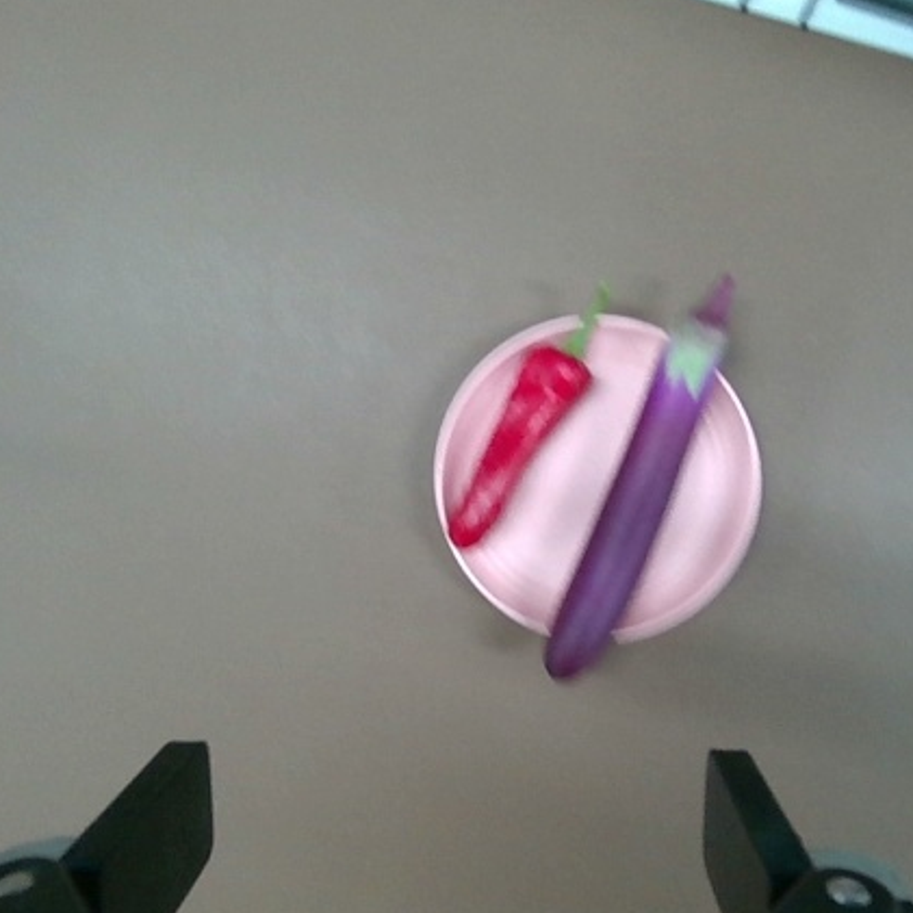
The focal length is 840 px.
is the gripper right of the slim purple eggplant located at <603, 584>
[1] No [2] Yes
[1]
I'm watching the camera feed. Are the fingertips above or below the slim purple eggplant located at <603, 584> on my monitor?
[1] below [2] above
[1]
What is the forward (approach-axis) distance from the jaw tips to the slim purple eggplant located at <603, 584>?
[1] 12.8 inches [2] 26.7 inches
[1]
